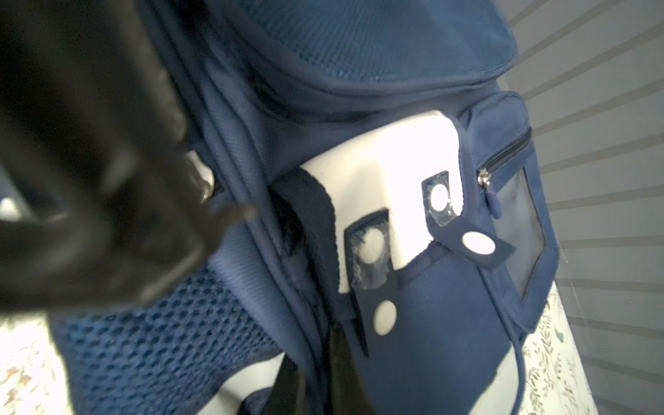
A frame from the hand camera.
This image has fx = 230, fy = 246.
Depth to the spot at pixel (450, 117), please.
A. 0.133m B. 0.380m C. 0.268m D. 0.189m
A

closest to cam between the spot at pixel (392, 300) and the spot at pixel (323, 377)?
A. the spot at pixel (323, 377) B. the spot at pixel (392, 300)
A

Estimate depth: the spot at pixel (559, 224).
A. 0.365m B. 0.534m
A

